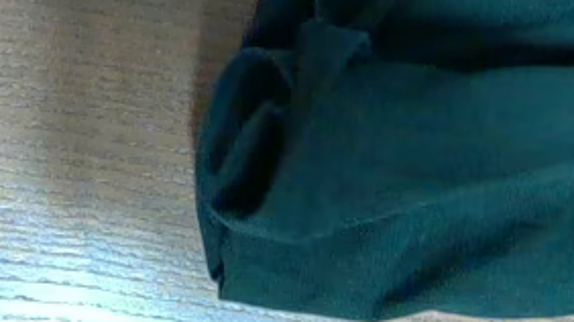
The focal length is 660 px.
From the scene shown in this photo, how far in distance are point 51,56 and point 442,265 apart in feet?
0.467

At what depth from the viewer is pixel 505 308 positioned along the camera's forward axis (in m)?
0.226

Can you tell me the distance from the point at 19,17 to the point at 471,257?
0.540 feet

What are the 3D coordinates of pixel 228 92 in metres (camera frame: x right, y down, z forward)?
(-0.019, -0.022, 0.210)

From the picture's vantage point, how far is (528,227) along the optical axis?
0.228 meters

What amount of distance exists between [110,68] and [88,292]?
71mm

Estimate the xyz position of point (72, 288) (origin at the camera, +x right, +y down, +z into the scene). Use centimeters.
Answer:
(-6.7, 4.0, 20.5)

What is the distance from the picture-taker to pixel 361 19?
21.7 cm

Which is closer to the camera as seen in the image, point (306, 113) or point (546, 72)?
point (306, 113)

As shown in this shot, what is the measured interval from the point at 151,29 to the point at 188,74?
18 mm

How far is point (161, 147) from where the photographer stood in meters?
0.209

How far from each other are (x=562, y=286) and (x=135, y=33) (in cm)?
16.5

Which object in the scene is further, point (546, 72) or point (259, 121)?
point (546, 72)

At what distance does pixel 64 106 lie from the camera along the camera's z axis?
20.4 cm

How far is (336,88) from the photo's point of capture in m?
0.209

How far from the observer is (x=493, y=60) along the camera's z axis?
226 millimetres

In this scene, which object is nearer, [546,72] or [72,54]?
[72,54]

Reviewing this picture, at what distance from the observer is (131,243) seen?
0.682 ft

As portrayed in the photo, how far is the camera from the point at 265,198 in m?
0.203

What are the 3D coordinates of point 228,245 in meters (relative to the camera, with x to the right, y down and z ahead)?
(-0.018, 0.026, 0.207)

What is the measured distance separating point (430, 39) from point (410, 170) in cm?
4.5
